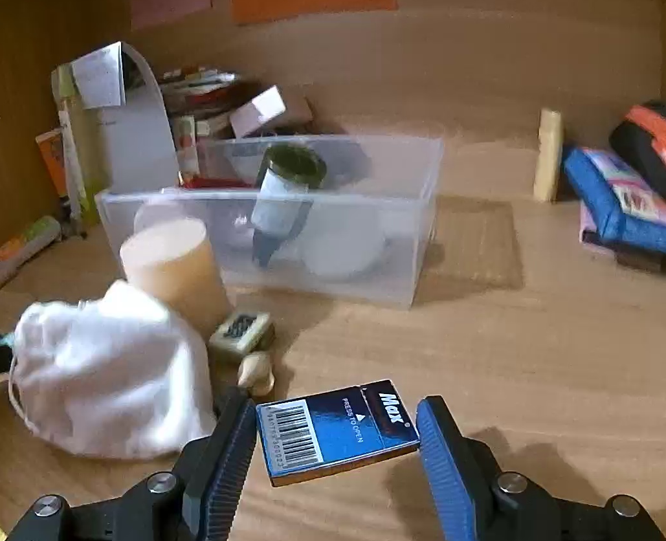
distance pixel x=323, y=402 and pixel x=32, y=352
(in cm) Digits only.
14.0

distance pixel x=477, y=141 and pixel x=327, y=293
(in cm) Digits only.
29.1

distance pixel x=475, y=222 and pixel x=654, y=331
(in cm) Digits only.
19.0

i need the depth for pixel x=327, y=293
(in cm) Digits only.
26.6

What's the front-to-back distance from pixel x=32, y=352 to pixel x=475, y=222, relative to the camera? (in cm) Digits only.
20.8

